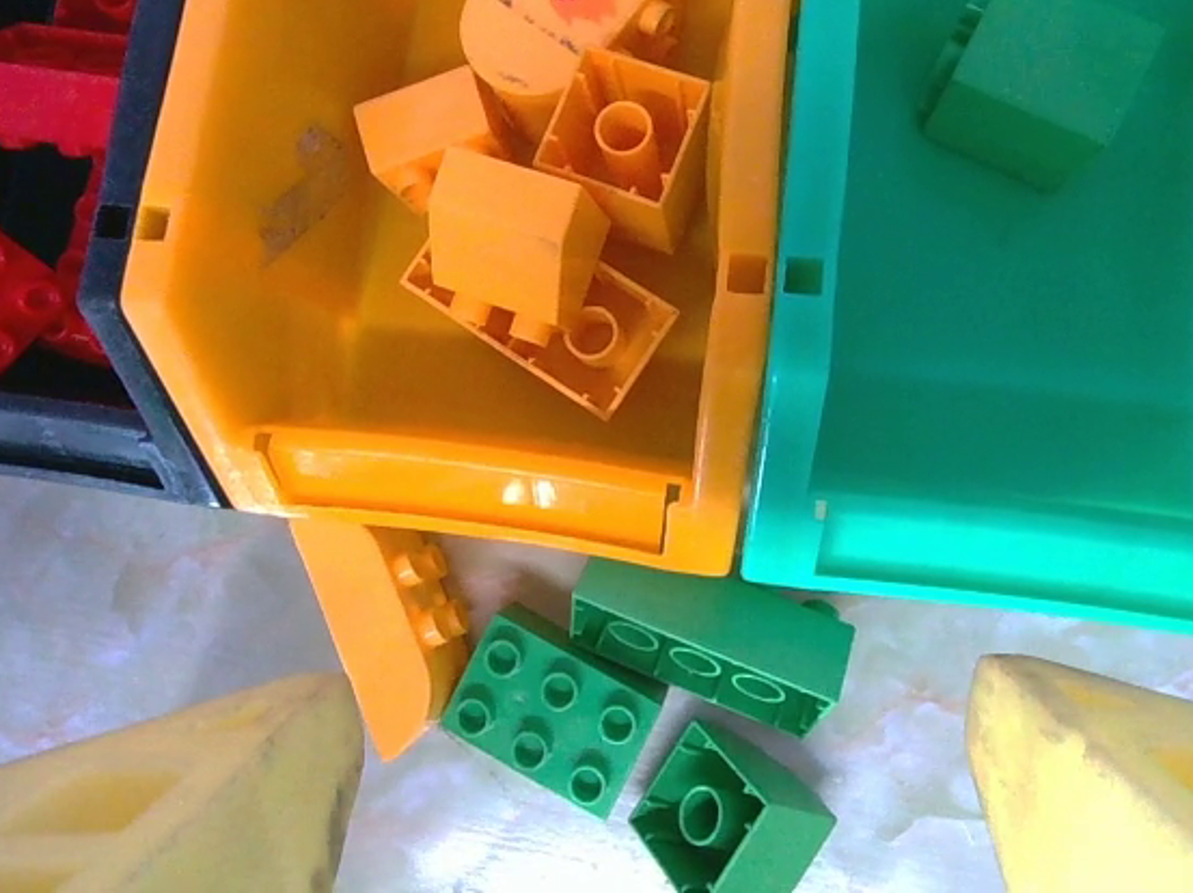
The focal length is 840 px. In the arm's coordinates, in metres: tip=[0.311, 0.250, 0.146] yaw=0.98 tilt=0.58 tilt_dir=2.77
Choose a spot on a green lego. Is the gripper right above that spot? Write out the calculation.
Green lego: pixel (734, 643)
Going straight down, the gripper lands at: (723, 593)
Offset right in the image ≈ 0.002 m
Offset up in the image ≈ -0.011 m
Image right, in the arm's axes = (cos(yaw), sin(yaw)) = (cos(0.98), sin(0.98)) = (0.557, 0.830)
Image up, in the arm's axes = (-sin(yaw), cos(yaw)) = (-0.830, 0.557)
Move = offset right × image right + offset up × image up = 0.002 × (0.557, 0.830) + (-0.011) × (-0.830, 0.557) = (0.010, -0.004) m
New position = tip + move = (0.311, 0.250) + (0.010, -0.004) = (0.321, 0.246) m
Length of the move = √(0.010² + (-0.004)²) = 0.011 m
Lined up (within 0.02 m)? 0.011 < 0.02, so yes
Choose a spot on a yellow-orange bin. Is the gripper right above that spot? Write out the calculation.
Yellow-orange bin: pixel (331, 397)
Going straight down, the gripper lands at: (723, 593)
Offset right in the image ≈ -0.103 m
Offset up in the image ≈ 0.050 m
Image right, in the arm's axes = (cos(yaw), sin(yaw)) = (cos(0.98), sin(0.98)) = (0.557, 0.830)
Image up, in the arm's axes = (-sin(yaw), cos(yaw)) = (-0.830, 0.557)
Move = offset right × image right + offset up × image up = -0.103 × (0.557, 0.830) + 0.050 × (-0.830, 0.557) = (-0.099, -0.058) m
New position = tip + move = (0.311, 0.250) + (-0.099, -0.058) = (0.212, 0.192) m
Length of the move = √((-0.099)² + (-0.058)²) = 0.115 m
Lined up (within 0.02 m)? 0.115 ≥ 0.02, so no
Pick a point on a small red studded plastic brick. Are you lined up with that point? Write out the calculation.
Small red studded plastic brick: pixel (29, 85)
Going straight down, the gripper lands at: (723, 593)
Offset right in the image ≈ -0.163 m
Offset up in the image ≈ 0.125 m
Image right, in the arm's axes = (cos(yaw), sin(yaw)) = (cos(0.98), sin(0.98)) = (0.557, 0.830)
Image up, in the arm's axes = (-sin(yaw), cos(yaw)) = (-0.830, 0.557)
Move = offset right × image right + offset up × image up = -0.163 × (0.557, 0.830) + 0.125 × (-0.830, 0.557) = (-0.195, -0.066) m
New position = tip + move = (0.311, 0.250) + (-0.195, -0.066) = (0.116, 0.184) m
Length of the move = √((-0.195)² + (-0.066)²) = 0.206 m
Lined up (within 0.02 m)? 0.206 ≥ 0.02, so no
